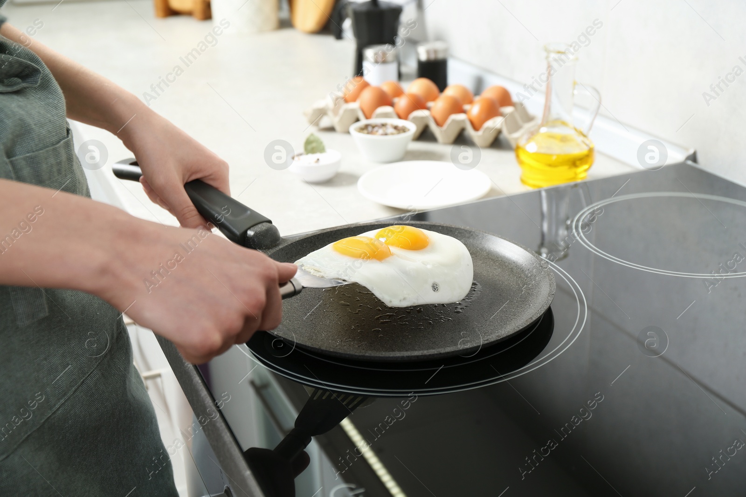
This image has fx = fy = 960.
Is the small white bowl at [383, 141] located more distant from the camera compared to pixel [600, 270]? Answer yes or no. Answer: Yes.
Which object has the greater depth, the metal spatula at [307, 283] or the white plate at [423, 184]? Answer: white plate
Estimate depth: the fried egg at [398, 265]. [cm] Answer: 76.2
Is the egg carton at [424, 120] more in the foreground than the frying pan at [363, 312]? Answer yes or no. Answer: No.
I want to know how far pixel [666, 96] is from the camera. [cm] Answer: 107.6
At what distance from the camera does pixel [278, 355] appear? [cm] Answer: 74.6
